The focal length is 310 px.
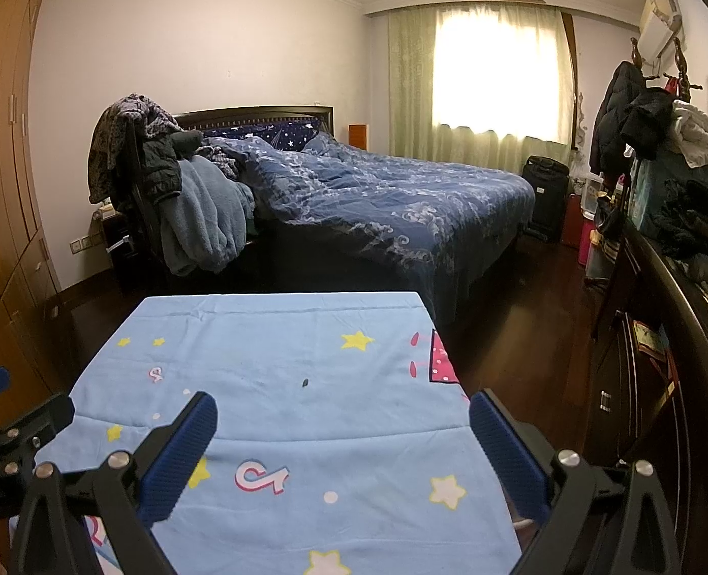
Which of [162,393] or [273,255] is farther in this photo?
[273,255]

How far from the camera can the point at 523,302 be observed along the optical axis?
5.006 ft

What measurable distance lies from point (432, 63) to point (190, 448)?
147.18 inches

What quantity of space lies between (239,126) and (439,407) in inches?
97.42

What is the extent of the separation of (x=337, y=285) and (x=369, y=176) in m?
0.620

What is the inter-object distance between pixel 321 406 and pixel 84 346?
1.632 m

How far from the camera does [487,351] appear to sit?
118.2cm

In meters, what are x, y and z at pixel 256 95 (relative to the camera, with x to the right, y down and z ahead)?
(-0.834, -1.696, 2.267)

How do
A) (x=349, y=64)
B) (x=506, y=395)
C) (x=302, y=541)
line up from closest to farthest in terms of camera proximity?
1. (x=302, y=541)
2. (x=506, y=395)
3. (x=349, y=64)

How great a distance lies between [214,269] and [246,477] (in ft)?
2.545

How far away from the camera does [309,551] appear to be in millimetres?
193

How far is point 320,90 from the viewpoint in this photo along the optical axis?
9.059 feet

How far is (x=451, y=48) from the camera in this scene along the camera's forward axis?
8.210 feet

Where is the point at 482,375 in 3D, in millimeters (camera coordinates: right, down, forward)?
(481, 323, 1062)

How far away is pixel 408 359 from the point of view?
0.423 meters

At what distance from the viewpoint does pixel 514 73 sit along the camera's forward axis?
2.274m

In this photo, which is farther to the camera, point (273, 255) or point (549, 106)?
point (549, 106)

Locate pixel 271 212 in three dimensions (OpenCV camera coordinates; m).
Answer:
(-0.277, -0.256, 1.007)

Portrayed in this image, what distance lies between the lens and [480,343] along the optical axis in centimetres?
122.9

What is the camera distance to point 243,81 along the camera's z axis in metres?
2.118

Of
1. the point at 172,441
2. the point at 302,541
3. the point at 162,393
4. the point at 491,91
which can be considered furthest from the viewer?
the point at 491,91

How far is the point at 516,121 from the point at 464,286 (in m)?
2.448

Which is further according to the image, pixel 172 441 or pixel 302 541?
pixel 302 541
